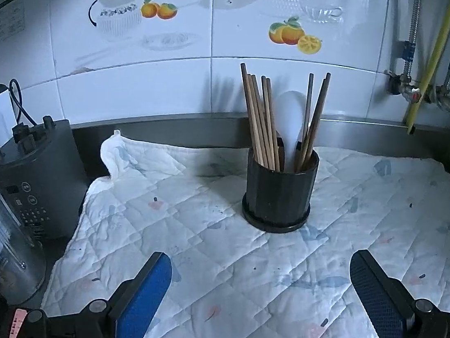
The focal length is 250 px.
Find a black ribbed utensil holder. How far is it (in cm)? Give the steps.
Location: (278, 199)
Opposite edges: (246, 186), (311, 194)
Apparent span = sqrt((311 - 246)^2 + (194 - 186)^2) = 65 px
Physical span ≈ 9.6 cm
Depth = focal length * physical span / apparent span = 250 * 9.6 / 65 = 36.9 cm
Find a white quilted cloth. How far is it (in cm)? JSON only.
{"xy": [262, 336], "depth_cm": 25.5}
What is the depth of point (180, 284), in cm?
30.0
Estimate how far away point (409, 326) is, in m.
0.061
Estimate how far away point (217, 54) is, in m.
0.402
